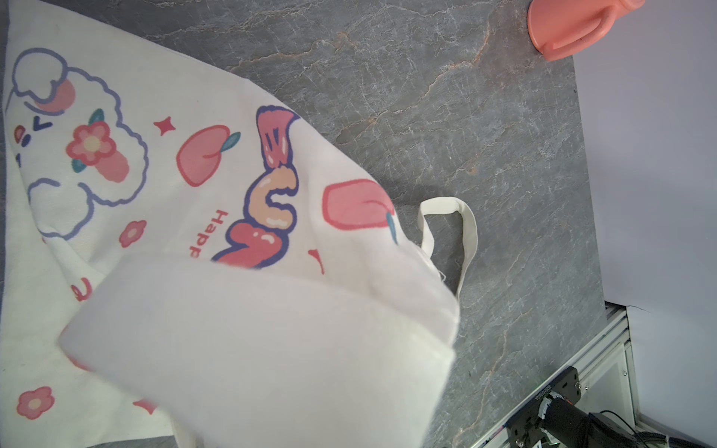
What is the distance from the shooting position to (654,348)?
57.2 cm

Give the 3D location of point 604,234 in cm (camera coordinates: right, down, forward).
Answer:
(52.8, 2.7, 54.5)

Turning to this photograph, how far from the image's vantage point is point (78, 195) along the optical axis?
209mm

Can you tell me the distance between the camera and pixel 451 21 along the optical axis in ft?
1.232

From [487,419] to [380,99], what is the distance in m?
0.513

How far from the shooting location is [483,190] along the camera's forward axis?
40.9 cm

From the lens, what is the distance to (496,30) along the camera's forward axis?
0.411m

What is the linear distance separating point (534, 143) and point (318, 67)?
398 millimetres

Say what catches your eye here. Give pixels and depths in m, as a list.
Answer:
- pouch cloth (155, 174): 0.227 m

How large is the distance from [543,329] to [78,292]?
65.3 cm

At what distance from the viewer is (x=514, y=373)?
45.1 centimetres

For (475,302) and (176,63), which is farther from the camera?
(475,302)

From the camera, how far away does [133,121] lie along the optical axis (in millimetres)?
225

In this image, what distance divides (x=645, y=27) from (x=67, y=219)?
79.4 centimetres

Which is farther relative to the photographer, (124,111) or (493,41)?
(493,41)

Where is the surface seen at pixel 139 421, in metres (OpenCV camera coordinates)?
(-0.210, 0.178, 0.238)

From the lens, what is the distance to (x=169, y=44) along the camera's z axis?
24.5cm

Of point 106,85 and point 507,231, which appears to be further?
point 507,231
